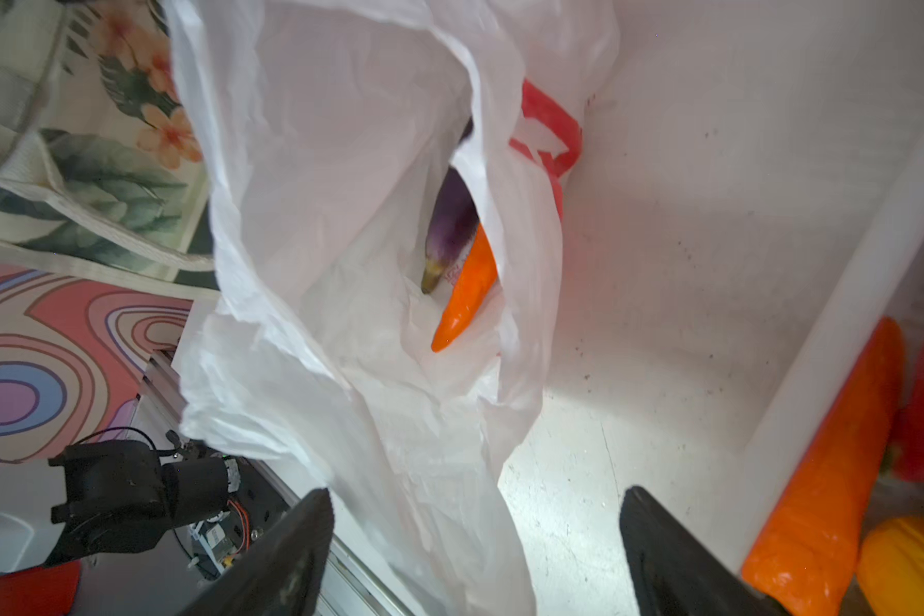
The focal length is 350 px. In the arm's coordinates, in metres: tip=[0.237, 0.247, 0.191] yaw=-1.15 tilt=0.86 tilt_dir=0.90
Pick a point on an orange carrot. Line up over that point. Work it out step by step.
Orange carrot: at (465, 292)
Spot straight below the gripper: (588, 446)
Gap right in the image ≈ -0.077 m
Gap up in the image ≈ 0.107 m
Image right, in the arm's axes = (cos(yaw), sin(yaw)) = (cos(-1.15), sin(-1.15)) = (0.408, -0.913)
Image up, in the arm's axes = (-sin(yaw), cos(yaw)) = (0.913, 0.408)
Move = gap right × image right + gap up × image up = -0.077 × (0.408, -0.913) + 0.107 × (0.913, 0.408) = (0.066, 0.114) m
Target = tip + move = (0.237, 0.247) + (0.066, 0.114) = (0.303, 0.361) m
Distance to move = √(0.066² + 0.114²) = 0.132 m
Lined up already (within 0.02 m)? 0.132 ≥ 0.02, so no
